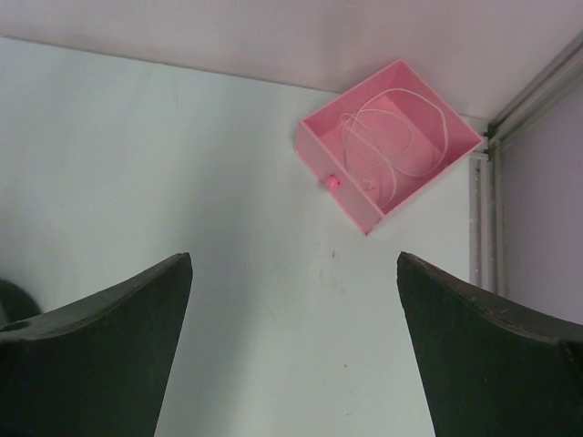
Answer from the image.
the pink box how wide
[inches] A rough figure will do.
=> 7
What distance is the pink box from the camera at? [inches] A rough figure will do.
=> 19
